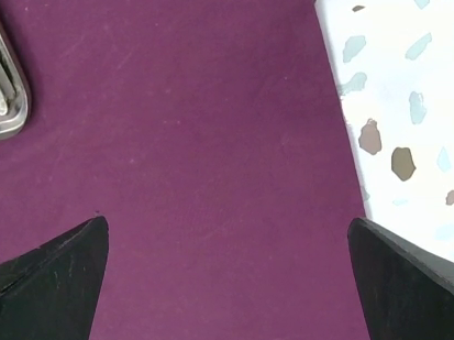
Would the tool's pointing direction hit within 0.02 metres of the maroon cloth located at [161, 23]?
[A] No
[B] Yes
A
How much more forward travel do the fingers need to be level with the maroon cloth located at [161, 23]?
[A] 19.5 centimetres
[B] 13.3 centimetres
B
